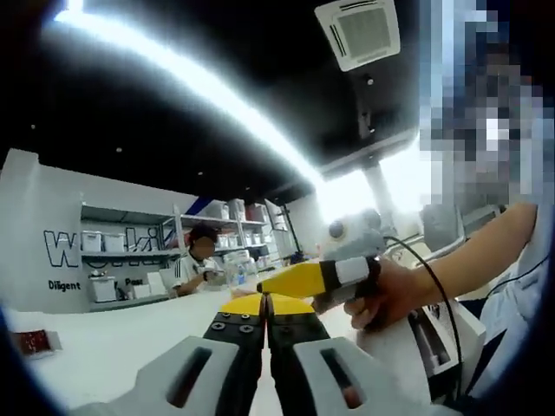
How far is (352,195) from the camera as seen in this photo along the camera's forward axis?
454.0 cm

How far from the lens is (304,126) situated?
2780 mm

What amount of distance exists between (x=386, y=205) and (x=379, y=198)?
26.5cm

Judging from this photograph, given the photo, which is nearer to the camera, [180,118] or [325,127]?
[180,118]

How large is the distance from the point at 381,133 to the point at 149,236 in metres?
4.912

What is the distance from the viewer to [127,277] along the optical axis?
180.0cm

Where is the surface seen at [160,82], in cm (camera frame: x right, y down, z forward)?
(-123.2, -139.2, 134.2)

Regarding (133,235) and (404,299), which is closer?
(404,299)

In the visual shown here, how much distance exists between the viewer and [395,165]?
405.1 cm

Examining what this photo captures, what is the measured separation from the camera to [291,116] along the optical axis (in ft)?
8.218

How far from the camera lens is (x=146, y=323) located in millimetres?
400

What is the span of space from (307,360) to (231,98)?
7.874 feet

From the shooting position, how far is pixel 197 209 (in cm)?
355.4

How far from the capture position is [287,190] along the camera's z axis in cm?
521.4

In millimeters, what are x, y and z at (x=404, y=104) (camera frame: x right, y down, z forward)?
(2430, -1974, 2325)

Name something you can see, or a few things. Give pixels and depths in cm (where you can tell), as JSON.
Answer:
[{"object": "white table", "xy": [113, 347]}, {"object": "person", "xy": [195, 264], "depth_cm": 135.6}, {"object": "small red flat packet", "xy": [35, 341]}, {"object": "table before shelves", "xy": [130, 351]}]

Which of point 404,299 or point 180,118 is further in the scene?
point 180,118

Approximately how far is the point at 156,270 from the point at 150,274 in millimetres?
576
